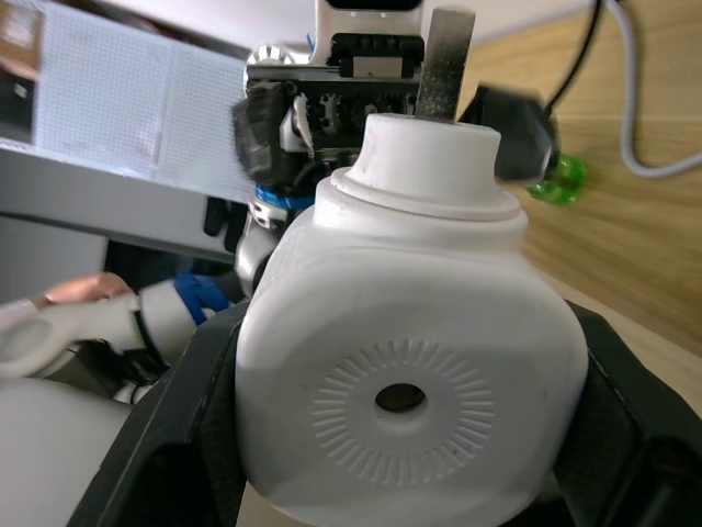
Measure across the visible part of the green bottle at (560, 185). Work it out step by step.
Physical size ≈ 4.5 cm
Edges: (544, 201), (583, 163)
Apparent size = sqrt((583 - 544)^2 + (201 - 163)^2) = 54 px
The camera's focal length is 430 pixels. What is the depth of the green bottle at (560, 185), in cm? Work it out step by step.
Distance = focal length * physical size / apparent size = 430 * 4.5 / 54 = 35.8 cm
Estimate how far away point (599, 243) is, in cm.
34.8
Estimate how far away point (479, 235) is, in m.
0.07
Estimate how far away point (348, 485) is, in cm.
7.7
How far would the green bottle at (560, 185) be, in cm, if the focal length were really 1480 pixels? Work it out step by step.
Distance = focal length * physical size / apparent size = 1480 * 4.5 / 54 = 123.3 cm
